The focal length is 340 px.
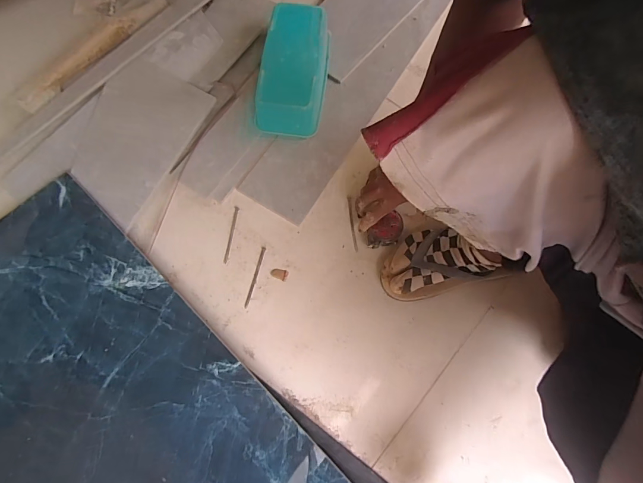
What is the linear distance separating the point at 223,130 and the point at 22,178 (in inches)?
14.98

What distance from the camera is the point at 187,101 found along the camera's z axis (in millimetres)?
681

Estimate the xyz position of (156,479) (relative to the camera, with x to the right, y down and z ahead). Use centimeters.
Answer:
(-22.6, 32.7, 47.3)

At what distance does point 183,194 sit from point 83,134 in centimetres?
21.7

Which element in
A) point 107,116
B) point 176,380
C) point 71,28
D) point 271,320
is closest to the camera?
point 176,380

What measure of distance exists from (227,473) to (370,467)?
210 millimetres

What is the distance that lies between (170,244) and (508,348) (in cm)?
61.0

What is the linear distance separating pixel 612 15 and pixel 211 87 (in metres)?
0.686

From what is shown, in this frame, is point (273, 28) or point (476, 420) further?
point (273, 28)

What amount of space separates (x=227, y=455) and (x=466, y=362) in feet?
1.302

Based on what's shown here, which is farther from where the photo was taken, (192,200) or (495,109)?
(192,200)

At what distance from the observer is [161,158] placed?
64.9 centimetres

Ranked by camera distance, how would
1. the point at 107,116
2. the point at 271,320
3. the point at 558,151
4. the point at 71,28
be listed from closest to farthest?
1. the point at 558,151
2. the point at 271,320
3. the point at 107,116
4. the point at 71,28

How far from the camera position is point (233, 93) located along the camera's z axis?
2.360ft

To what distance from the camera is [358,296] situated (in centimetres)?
59.7

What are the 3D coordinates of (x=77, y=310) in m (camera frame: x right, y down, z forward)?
(-0.383, 0.109, 0.541)

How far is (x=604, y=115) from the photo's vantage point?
0.159 metres

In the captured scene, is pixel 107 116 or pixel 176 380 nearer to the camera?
pixel 176 380

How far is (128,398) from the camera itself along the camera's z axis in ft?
1.660

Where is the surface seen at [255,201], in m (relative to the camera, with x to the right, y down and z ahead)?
(-0.123, -0.075, 0.648)

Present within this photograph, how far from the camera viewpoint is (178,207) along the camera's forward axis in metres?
0.640

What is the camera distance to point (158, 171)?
2.107 ft

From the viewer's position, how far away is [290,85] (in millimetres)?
621
